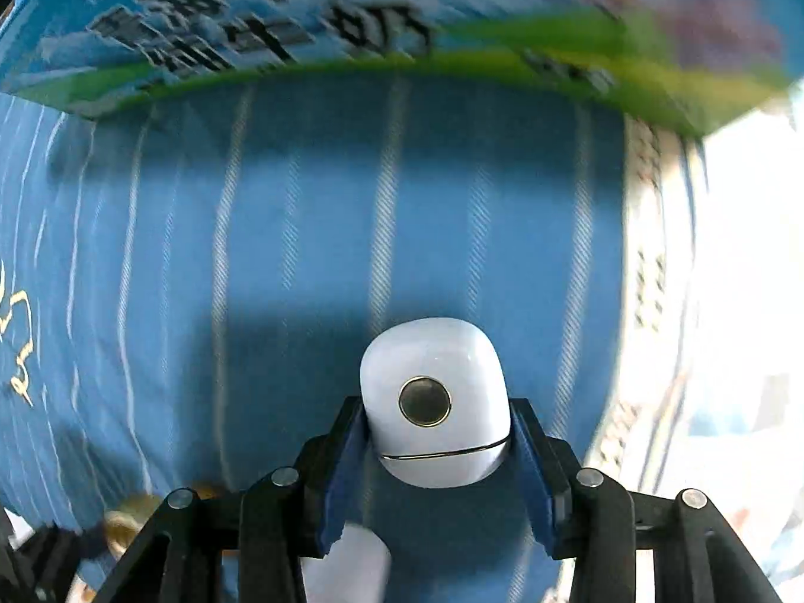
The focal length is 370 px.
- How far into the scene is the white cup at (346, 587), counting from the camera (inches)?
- 3.9 inches
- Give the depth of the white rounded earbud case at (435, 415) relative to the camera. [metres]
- 0.093 metres
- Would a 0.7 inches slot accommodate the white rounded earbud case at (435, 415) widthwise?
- nope
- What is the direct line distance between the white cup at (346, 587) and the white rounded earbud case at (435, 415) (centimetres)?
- 7.6 centimetres
